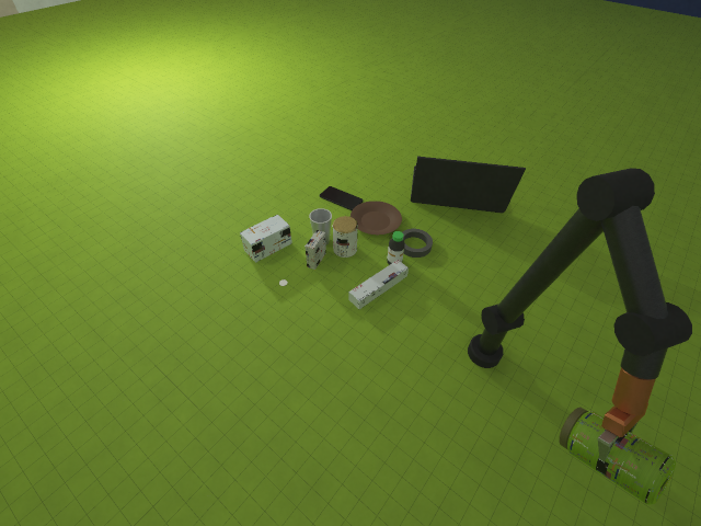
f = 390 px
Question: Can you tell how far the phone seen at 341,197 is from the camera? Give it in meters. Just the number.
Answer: 1.40

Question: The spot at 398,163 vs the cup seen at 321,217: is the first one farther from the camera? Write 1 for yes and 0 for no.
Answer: 1

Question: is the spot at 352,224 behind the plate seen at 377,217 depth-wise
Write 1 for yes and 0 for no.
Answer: 0

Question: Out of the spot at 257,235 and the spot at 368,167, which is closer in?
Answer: spot at 257,235

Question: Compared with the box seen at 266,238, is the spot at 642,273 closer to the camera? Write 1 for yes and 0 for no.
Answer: 1

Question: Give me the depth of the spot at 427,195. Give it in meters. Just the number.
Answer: 1.35

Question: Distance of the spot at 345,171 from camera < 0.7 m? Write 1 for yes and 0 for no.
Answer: 0

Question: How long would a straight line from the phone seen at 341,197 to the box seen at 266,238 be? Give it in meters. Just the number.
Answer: 0.36

